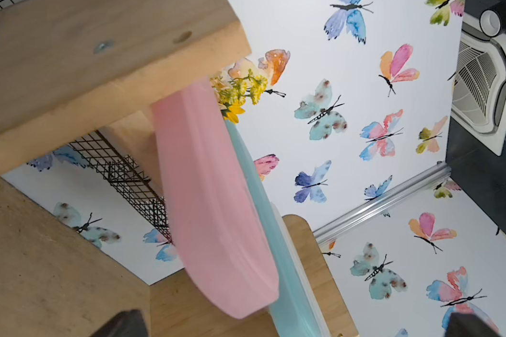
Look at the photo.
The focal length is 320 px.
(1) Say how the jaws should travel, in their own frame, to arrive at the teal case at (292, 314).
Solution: left: 0.002 meters, down: 0.100 meters and forward: 0.080 meters
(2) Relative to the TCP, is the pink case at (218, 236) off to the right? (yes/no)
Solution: no
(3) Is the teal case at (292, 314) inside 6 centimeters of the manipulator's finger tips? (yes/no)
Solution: no
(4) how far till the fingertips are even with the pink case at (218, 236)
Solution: approx. 0.026 meters
